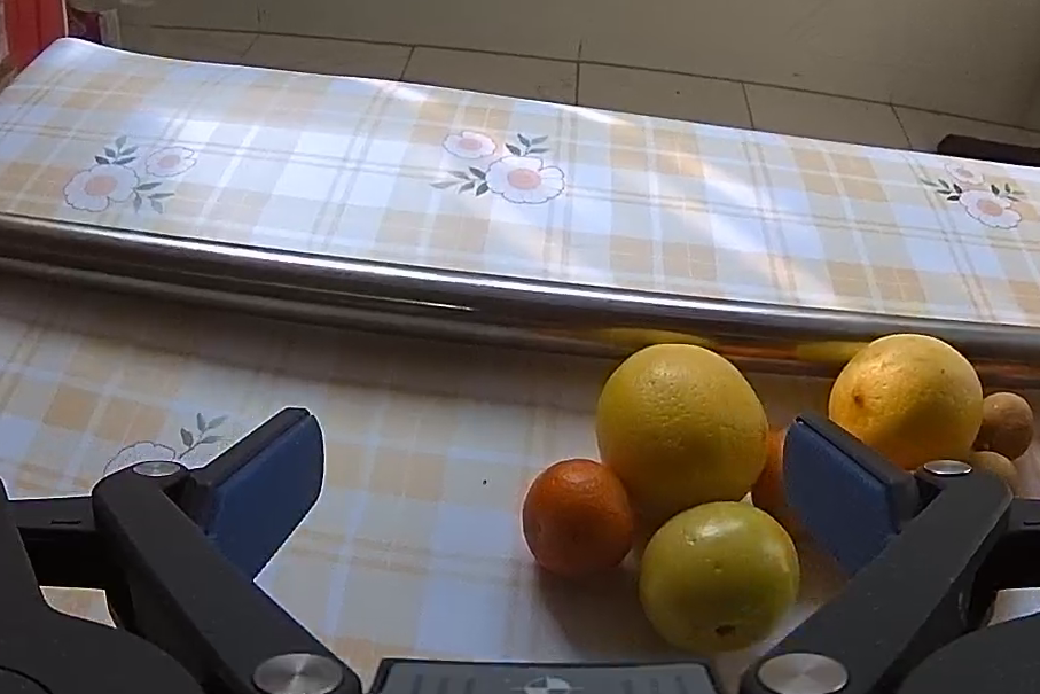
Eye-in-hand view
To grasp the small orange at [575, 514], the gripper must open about 1.3in.
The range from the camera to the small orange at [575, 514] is 9.8in.
